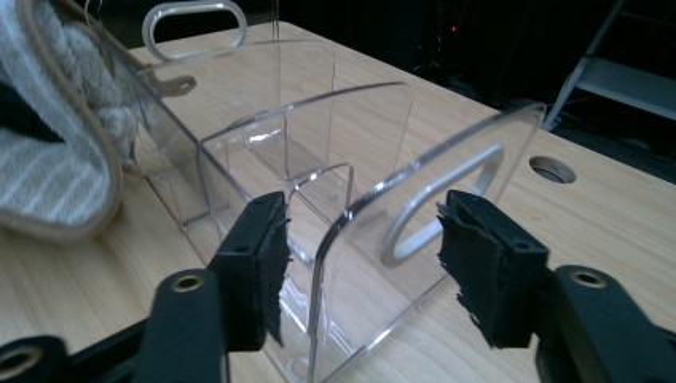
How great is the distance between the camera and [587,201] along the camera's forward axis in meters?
0.345

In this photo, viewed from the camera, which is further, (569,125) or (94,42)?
(569,125)

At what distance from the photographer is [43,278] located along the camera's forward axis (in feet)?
0.736

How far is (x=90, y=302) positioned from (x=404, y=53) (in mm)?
1648

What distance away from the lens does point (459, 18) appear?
186.5 cm

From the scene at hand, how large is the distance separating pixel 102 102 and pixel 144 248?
103 millimetres

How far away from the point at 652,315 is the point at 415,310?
17.9cm

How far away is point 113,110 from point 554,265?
1.116ft

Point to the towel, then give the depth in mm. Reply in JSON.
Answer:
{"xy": [50, 168], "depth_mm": 198}

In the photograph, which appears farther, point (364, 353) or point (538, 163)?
point (538, 163)

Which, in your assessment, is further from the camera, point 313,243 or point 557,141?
point 557,141

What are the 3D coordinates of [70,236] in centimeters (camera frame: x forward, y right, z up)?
(19.7, -15.3, -2.6)

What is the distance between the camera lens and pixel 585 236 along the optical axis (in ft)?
1.007

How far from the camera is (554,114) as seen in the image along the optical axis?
1763mm

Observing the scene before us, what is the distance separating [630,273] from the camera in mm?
280

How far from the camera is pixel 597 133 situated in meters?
1.861

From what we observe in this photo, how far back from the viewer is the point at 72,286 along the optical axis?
22.2 cm

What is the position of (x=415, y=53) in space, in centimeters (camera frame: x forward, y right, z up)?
(162.5, 36.7, 64.8)
